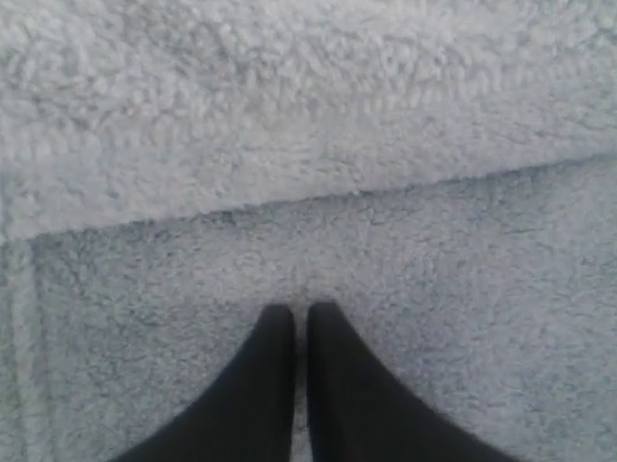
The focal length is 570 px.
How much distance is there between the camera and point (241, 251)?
0.400ft

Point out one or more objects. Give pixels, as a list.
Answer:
- folded band [282,105]

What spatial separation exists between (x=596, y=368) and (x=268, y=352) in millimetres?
75

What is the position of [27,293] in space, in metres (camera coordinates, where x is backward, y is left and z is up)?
(-0.120, 0.059, -0.013)

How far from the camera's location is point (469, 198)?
0.402 feet

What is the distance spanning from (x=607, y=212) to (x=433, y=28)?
0.175ft

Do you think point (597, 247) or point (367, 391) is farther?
point (597, 247)

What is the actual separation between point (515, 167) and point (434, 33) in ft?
0.107

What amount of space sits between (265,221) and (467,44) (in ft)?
0.181

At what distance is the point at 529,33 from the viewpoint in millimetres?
117

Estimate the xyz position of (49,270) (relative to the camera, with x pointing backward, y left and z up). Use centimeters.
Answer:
(-12.1, 5.5, -0.8)

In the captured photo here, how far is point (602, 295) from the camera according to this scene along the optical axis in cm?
12.3

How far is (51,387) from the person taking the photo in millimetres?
123

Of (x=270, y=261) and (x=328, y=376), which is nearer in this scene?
(x=328, y=376)

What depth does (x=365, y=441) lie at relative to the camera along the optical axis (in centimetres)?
6.7

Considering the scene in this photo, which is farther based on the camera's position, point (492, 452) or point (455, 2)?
point (455, 2)

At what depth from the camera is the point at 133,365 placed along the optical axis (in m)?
0.123

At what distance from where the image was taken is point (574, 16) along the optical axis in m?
0.118
